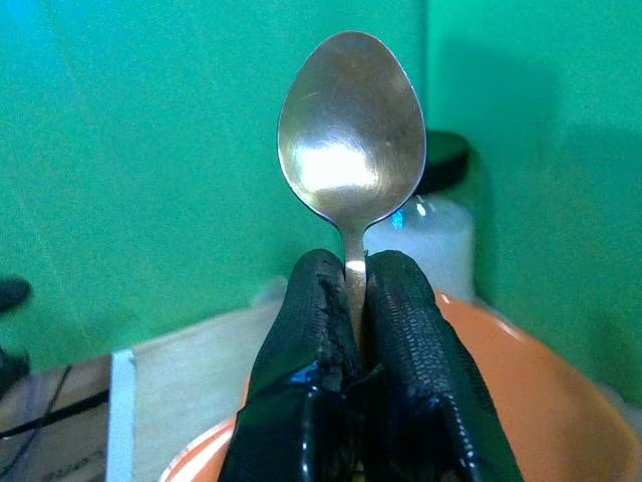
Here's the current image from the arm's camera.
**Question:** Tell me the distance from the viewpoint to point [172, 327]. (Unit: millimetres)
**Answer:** 401

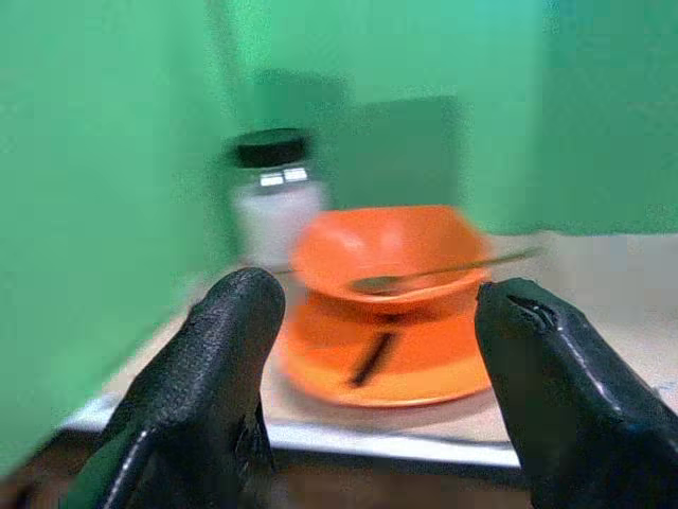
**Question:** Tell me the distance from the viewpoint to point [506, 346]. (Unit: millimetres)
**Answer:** 85

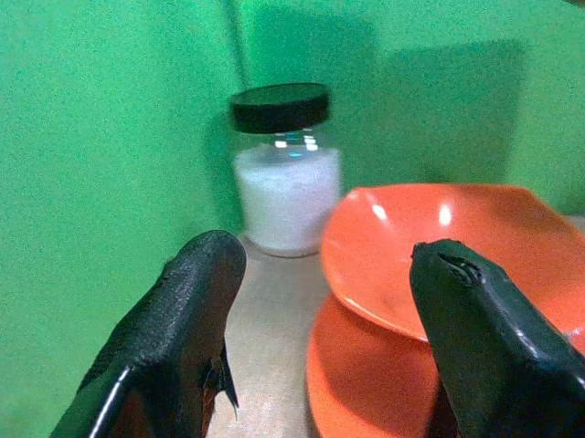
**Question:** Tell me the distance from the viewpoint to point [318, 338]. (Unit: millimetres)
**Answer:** 275

